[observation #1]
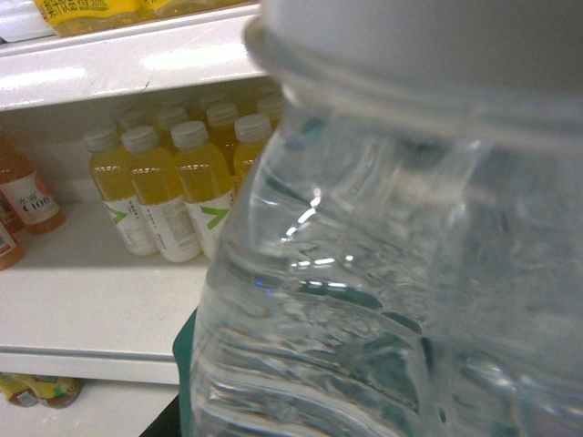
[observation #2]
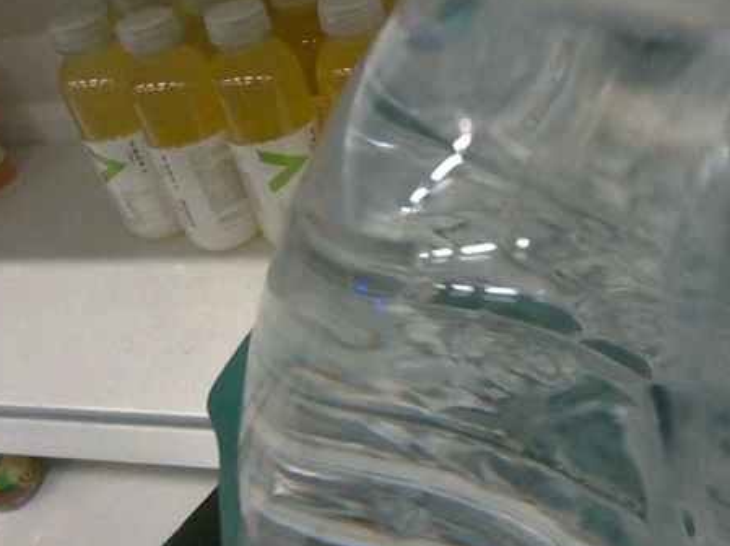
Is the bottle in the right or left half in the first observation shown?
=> left
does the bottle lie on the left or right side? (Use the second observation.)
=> left
